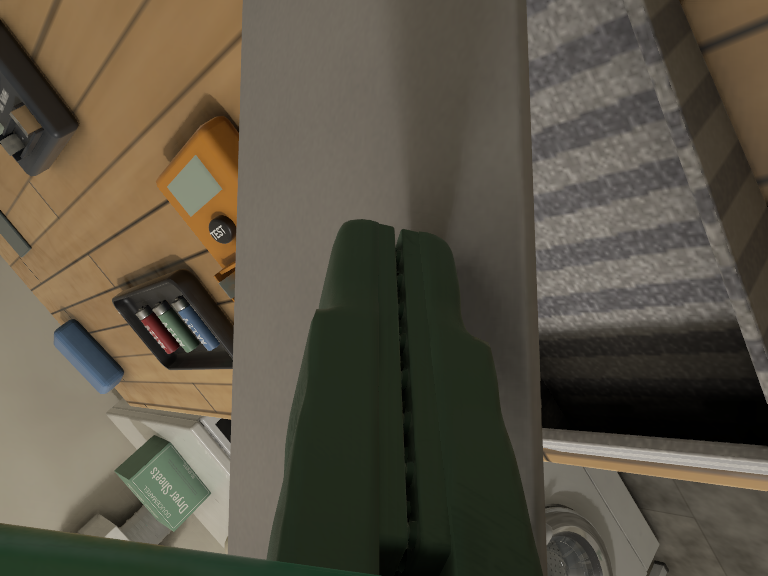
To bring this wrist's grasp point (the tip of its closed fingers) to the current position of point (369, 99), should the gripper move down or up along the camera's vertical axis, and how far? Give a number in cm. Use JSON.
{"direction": "up", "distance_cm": 3.4}

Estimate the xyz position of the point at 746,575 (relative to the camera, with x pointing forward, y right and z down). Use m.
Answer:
(1.784, 1.012, 0.803)

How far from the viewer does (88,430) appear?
1.571 m

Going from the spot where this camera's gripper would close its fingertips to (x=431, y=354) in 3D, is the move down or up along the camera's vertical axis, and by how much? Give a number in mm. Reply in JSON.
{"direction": "down", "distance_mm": 23}

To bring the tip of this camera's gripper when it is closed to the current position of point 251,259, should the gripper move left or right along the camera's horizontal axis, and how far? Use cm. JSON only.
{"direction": "left", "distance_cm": 4.3}

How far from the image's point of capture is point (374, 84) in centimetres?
15.9

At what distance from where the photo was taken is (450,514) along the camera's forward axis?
70 mm

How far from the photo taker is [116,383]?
2.806 ft

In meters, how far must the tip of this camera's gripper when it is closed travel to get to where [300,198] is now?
0.048

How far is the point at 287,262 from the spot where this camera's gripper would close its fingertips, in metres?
0.052

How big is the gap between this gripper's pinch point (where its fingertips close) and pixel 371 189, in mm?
15

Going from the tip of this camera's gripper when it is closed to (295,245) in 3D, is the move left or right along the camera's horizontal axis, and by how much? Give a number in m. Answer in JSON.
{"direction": "left", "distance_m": 0.026}

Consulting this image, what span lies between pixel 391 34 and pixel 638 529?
2.017 metres

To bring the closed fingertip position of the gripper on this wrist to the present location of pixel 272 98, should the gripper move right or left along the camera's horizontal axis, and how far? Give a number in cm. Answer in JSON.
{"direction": "left", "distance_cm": 3.6}

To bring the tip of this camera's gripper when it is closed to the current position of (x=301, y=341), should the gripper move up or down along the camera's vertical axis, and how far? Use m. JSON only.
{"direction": "down", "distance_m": 0.028}

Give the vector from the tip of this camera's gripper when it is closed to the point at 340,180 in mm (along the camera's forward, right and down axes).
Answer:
(22, -11, -15)

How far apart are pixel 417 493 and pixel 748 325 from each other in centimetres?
14.0

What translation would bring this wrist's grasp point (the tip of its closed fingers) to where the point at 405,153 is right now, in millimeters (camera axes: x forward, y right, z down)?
(1, 5, -17)

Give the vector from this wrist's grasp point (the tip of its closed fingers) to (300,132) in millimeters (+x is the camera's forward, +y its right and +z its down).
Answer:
(42, -25, -32)

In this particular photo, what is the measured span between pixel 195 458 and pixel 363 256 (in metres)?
1.194
